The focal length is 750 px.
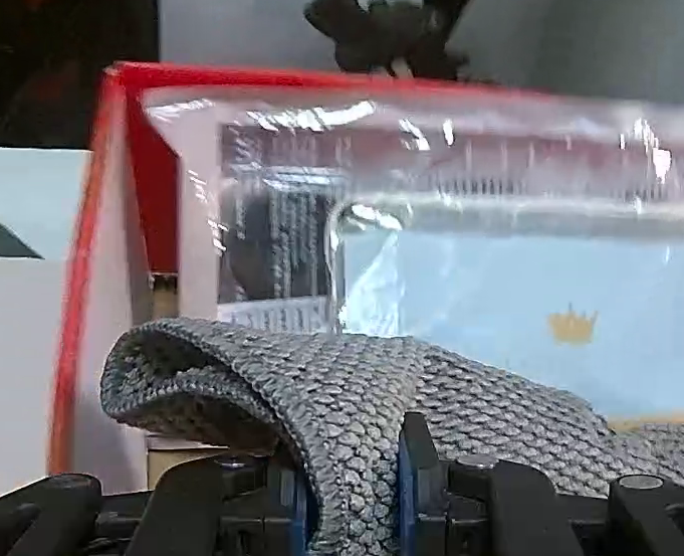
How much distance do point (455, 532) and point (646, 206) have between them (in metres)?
0.244

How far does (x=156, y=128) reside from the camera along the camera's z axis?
27.4 cm

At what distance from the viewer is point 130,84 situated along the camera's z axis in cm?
27.5

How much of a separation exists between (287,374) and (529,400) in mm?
51

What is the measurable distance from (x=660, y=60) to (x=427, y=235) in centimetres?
77.3

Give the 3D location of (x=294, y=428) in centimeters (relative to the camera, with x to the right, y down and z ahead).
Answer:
(-0.8, 2.5, 12.2)

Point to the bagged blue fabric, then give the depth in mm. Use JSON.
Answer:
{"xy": [528, 316], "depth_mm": 283}

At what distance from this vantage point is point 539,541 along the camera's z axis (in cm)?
8.1

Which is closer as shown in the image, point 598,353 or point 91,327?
point 91,327

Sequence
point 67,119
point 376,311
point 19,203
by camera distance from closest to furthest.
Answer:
1. point 376,311
2. point 19,203
3. point 67,119

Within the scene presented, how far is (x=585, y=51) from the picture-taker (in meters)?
1.106

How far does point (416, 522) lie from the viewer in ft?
0.324

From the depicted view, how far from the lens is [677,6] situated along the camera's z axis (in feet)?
2.794

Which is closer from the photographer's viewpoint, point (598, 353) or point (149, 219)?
point (598, 353)

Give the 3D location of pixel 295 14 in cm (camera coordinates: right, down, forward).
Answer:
(-5.1, -28.5, 78.0)

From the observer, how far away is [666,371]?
285 millimetres

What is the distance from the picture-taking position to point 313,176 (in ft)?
0.935

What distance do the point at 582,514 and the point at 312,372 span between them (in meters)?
0.058
